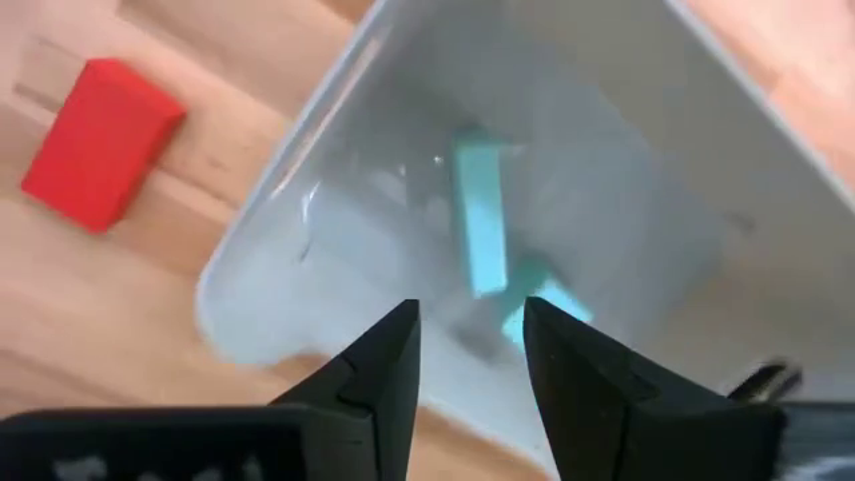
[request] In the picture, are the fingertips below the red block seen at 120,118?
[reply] Yep.
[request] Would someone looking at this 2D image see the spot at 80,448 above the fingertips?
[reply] Nope.
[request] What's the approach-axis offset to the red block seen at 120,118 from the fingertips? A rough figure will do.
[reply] 6 centimeters.
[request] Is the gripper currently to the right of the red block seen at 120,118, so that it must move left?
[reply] yep
